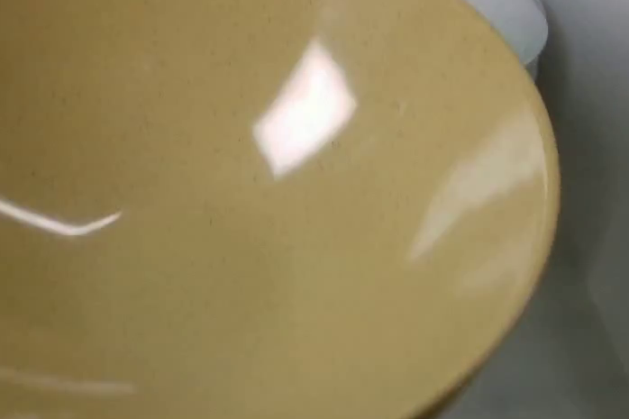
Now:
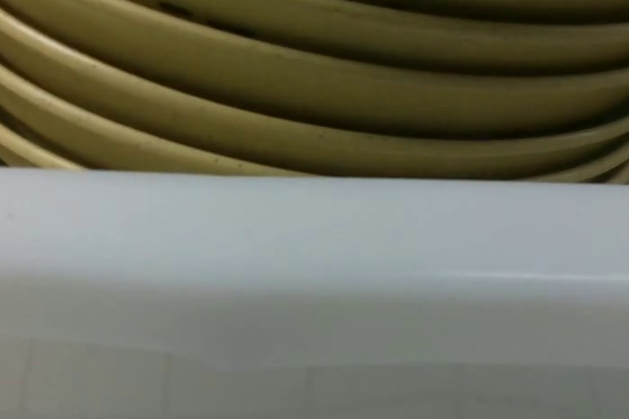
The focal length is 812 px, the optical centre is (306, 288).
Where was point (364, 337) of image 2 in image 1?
out of view
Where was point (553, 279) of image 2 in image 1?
out of view
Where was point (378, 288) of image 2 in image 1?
out of view
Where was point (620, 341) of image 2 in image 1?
out of view
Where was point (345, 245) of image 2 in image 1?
out of view
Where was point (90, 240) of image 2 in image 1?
out of view
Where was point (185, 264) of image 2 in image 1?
out of view
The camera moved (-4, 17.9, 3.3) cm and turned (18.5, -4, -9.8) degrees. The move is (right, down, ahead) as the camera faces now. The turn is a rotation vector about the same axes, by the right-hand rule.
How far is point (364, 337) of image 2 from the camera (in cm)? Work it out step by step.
Same point in image 1: out of view, so can't triangulate
Estimated depth ≈ 12.7 cm
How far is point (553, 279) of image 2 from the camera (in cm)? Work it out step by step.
Same point in image 1: out of view, so can't triangulate
Estimated depth ≈ 12.5 cm
